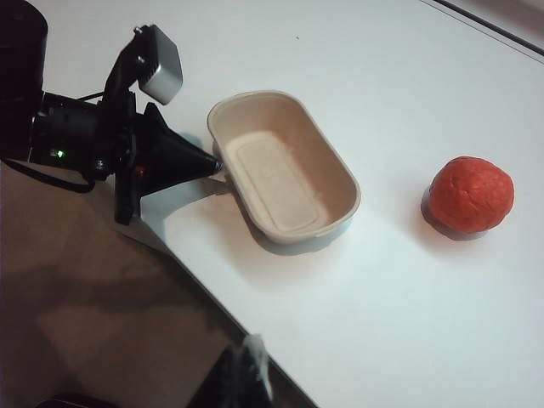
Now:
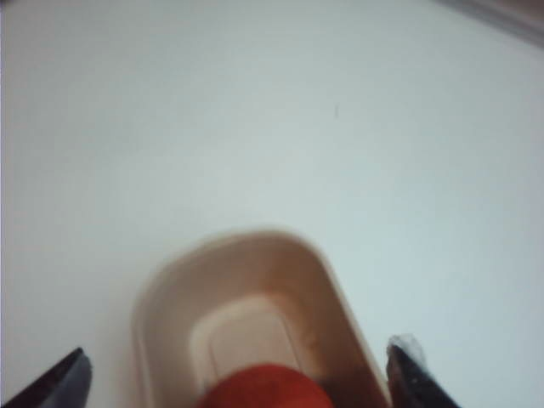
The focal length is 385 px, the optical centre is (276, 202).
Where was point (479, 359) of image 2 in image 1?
[374, 156]
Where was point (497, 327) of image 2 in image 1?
[384, 143]
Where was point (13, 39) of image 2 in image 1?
out of view
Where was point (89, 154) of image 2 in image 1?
hidden
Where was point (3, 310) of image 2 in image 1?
hidden
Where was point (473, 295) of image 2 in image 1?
[374, 130]
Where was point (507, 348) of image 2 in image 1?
[387, 152]
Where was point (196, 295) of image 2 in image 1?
[229, 129]
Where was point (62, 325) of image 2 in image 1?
hidden
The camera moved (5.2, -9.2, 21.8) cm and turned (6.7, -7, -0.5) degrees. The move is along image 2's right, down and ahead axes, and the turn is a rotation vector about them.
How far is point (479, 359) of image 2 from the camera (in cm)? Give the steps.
Same point in image 1: (374, 156)
Lens distortion: small
Corrected for the turn = (374, 156) rotated by (-6.7, 7, 0.5) degrees = (425, 201)
Shift in y = 201 - 359 = -158 px
Pixels from centre = 201 - 202 = -1 px
Depth = (focal length · move down - pixels from centre · move ahead) / shift = (385 · (-9.2) - (-1) · 21.8) / (-158) = (-3542 - (-21.8)) / (-158) = -3520.2 / (-158) = 22.3 cm
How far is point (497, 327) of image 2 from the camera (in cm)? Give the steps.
Same point in image 1: (384, 143)
Lens distortion: small
Corrected for the turn = (384, 143) rotated by (-6.7, 7, 0.5) degrees = (436, 188)
Shift in y = 188 - 327 = -139 px
Pixels from centre = 188 - 202 = -14 px
Depth = (focal length · move down - pixels from centre · move ahead) / shift = (385 · (-9.2) - (-14) · 21.8) / (-139) = (-3542 - (-305.2)) / (-139) = -3236.8 / (-139) = 23.3 cm
